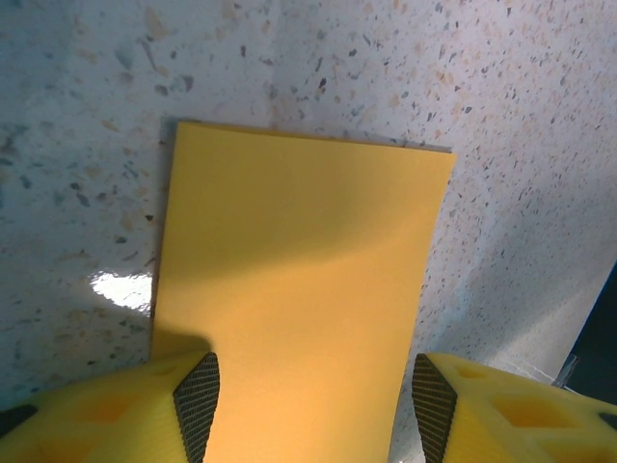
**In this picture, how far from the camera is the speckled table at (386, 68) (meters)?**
approximately 0.093 m

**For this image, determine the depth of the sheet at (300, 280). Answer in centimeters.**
approximately 10.0 cm

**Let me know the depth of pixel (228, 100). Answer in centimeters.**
approximately 7.0 cm

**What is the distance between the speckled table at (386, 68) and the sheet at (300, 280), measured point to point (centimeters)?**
approximately 5.8 cm

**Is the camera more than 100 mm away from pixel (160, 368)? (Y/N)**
N

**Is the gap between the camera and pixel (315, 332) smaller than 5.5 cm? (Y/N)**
N

